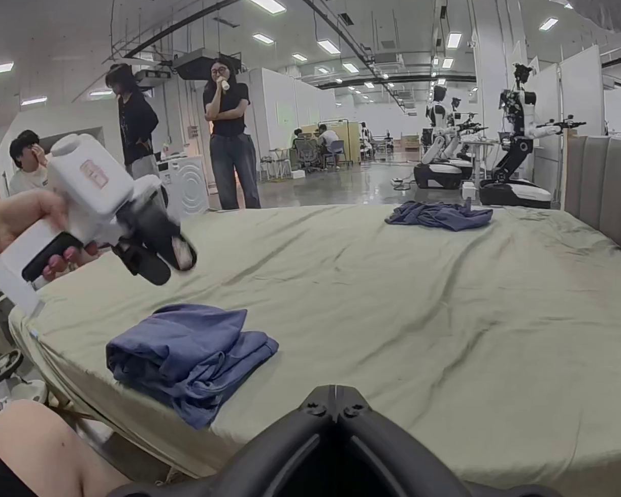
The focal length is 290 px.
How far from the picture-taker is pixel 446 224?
846 mm

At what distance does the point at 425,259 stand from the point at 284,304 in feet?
1.159

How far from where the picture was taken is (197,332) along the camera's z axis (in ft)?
1.225

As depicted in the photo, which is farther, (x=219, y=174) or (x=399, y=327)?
(x=219, y=174)

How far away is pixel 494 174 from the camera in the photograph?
2.360 metres

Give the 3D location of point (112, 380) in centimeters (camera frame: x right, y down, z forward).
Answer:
(-32.0, 20.0, 36.1)

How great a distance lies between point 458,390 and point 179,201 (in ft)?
10.786

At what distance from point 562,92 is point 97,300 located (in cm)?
425.6

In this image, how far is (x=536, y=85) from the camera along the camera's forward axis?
274.4 centimetres

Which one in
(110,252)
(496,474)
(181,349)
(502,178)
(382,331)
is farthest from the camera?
(502,178)

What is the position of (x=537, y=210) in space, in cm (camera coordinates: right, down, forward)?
(96.0, -18.2, 97.5)

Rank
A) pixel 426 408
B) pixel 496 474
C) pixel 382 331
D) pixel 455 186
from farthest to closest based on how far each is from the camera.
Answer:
1. pixel 455 186
2. pixel 382 331
3. pixel 426 408
4. pixel 496 474

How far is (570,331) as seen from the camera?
12.69 inches

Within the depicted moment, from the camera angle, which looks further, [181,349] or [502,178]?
[502,178]

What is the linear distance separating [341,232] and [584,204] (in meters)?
0.960

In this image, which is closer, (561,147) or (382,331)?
(382,331)

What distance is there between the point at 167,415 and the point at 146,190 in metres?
0.282

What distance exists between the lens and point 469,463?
194 millimetres

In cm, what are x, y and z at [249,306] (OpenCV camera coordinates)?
(-11.9, 11.0, 53.8)

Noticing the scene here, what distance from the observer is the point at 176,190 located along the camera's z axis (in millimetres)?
2987

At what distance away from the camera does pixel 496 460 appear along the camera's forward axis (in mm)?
186

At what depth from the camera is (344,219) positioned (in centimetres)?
107.8

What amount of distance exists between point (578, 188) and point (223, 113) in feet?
7.854
